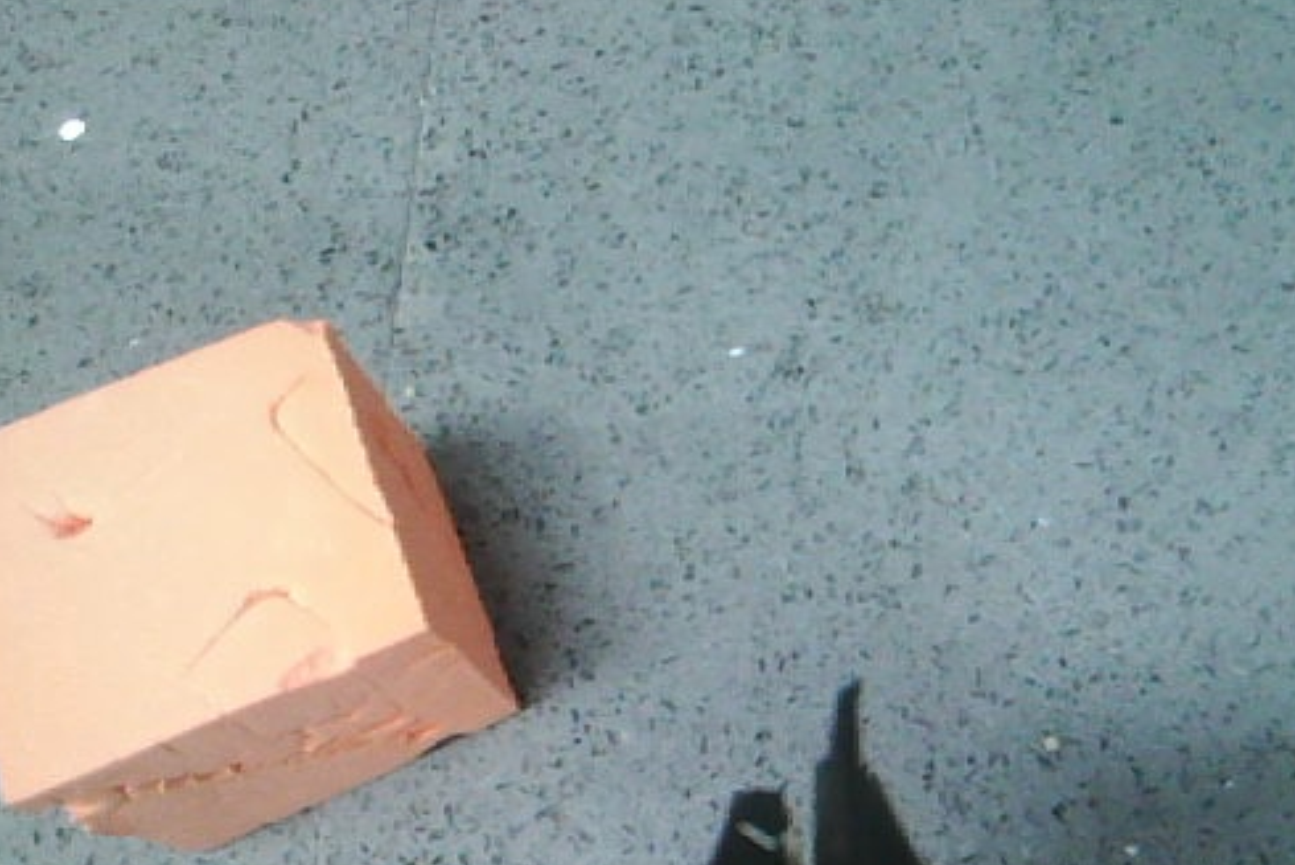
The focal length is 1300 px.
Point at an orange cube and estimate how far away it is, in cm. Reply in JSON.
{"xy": [223, 615], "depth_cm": 19.4}
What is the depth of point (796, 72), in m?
0.297
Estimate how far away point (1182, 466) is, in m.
0.260
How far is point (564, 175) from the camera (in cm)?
28.9
